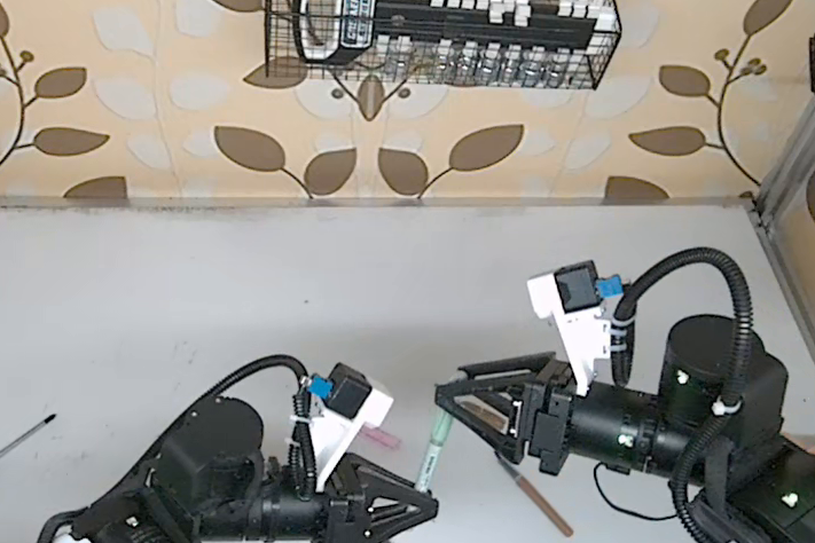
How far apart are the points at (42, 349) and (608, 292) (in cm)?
73.5
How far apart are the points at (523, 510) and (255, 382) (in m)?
0.396
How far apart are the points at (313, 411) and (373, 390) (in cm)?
4.9
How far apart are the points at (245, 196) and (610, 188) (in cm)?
53.8
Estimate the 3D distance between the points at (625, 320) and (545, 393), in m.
0.080
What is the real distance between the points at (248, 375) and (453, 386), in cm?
17.8
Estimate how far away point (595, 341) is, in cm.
60.3
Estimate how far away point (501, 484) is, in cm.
95.4
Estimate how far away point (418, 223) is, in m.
1.224
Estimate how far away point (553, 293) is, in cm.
60.5
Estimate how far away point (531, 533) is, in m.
0.913
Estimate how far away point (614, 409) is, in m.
0.595
